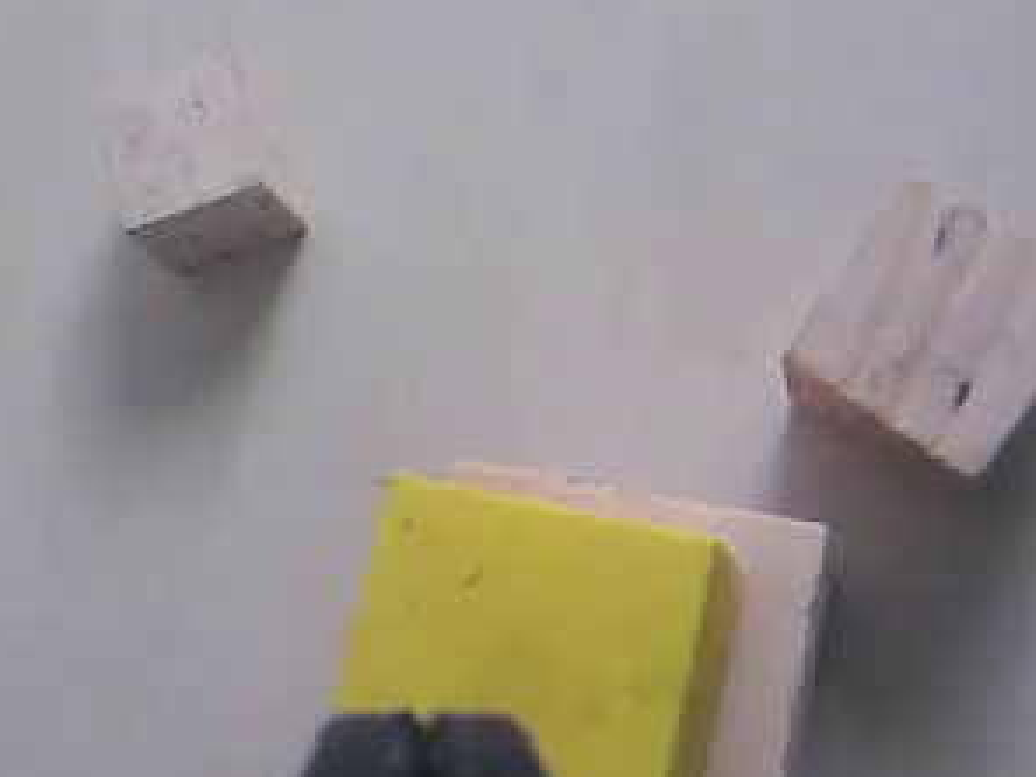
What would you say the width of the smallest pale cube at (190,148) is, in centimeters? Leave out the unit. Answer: 4.0
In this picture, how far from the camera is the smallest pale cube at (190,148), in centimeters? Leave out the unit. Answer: 43.9
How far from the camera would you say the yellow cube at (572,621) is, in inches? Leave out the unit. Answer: 11.4
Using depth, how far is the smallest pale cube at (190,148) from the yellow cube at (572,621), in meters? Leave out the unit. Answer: 0.199
